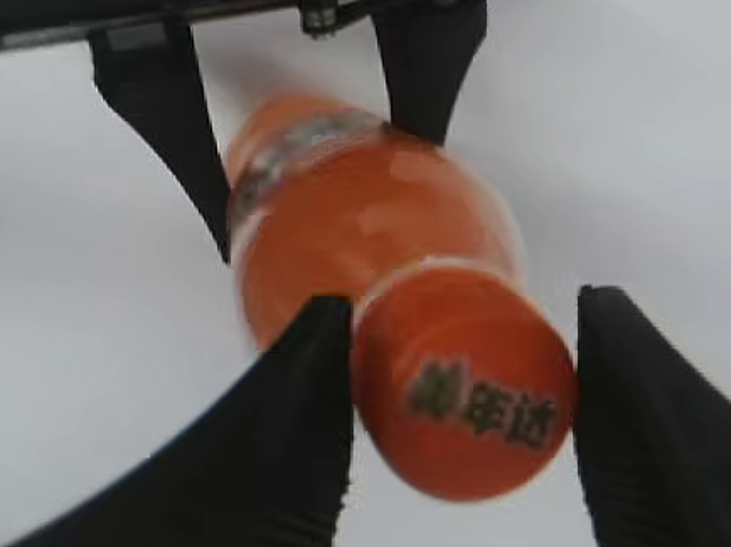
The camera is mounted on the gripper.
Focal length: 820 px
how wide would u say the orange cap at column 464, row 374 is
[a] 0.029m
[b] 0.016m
a
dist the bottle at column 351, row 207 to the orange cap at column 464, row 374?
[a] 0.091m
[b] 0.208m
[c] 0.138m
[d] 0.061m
d
